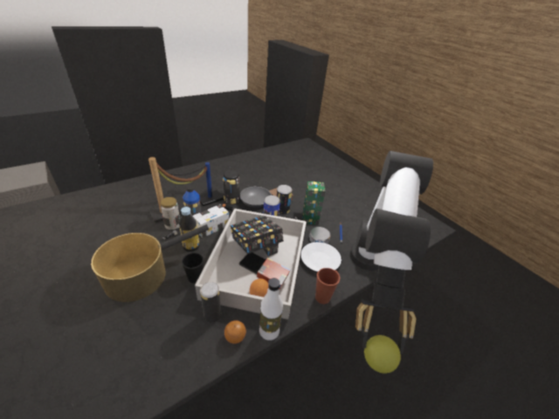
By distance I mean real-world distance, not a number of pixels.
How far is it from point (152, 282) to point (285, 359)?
1.07 m

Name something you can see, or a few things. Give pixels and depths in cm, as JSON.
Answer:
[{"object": "box", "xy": [212, 219], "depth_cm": 116.6}, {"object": "can", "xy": [285, 198], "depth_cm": 127.8}, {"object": "jar", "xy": [231, 187], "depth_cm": 130.2}]

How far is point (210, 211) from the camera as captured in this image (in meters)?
1.20

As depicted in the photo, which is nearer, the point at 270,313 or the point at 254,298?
the point at 270,313

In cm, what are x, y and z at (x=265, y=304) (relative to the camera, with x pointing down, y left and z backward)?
(25.3, 3.8, -78.5)

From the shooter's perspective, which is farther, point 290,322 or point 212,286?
point 290,322

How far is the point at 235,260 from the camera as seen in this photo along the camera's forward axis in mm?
1096

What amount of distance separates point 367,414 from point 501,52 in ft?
8.46

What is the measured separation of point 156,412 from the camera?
27.79 inches

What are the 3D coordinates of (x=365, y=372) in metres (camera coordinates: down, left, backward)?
(0.921, -0.486, -1.662)

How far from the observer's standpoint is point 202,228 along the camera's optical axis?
102.0 cm

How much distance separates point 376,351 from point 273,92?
198.0 cm

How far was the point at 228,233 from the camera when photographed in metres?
1.16

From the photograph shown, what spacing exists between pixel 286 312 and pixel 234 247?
35.5cm

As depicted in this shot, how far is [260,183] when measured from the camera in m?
1.52

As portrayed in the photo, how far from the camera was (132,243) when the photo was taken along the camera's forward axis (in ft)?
3.39

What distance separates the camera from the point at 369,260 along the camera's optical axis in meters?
1.10

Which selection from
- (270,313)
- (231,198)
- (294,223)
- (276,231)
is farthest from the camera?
(231,198)
